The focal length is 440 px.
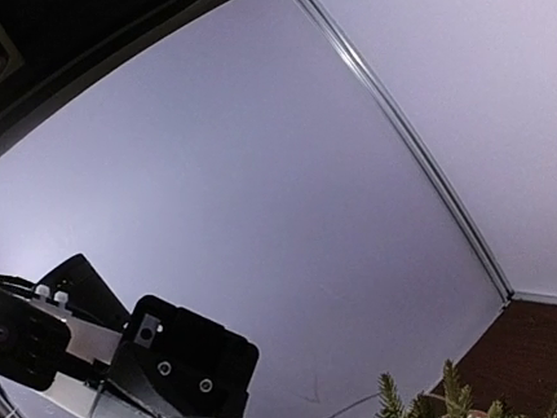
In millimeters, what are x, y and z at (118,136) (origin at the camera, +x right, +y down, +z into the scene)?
(-305, -137, 791)

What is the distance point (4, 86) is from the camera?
230.0 cm

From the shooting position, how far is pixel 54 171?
753 millimetres

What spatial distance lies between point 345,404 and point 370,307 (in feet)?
0.708

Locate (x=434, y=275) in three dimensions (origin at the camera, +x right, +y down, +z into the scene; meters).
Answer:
(0.354, 0.149, 0.943)

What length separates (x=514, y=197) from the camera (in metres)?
0.789

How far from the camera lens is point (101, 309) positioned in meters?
0.263

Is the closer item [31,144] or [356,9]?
[31,144]

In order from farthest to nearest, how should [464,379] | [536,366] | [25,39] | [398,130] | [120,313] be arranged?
1. [25,39]
2. [398,130]
3. [464,379]
4. [536,366]
5. [120,313]

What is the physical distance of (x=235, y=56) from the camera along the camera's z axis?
0.866 metres

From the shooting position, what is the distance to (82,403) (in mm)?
189

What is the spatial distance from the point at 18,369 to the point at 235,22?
2.788 ft

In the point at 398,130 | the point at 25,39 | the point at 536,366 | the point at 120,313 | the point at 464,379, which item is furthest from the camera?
the point at 25,39

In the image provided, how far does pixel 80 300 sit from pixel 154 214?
1.812 feet

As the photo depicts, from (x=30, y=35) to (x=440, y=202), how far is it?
2.367 metres

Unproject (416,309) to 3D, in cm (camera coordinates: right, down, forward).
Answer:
(30.6, 22.4, 92.3)

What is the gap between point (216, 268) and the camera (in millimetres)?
819

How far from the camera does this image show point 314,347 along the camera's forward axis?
2.807 ft

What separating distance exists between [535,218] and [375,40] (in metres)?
0.487

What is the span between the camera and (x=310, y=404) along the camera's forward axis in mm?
841

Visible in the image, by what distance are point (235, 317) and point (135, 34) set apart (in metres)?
2.680

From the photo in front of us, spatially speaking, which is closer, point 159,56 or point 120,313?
point 120,313

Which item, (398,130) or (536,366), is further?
(398,130)
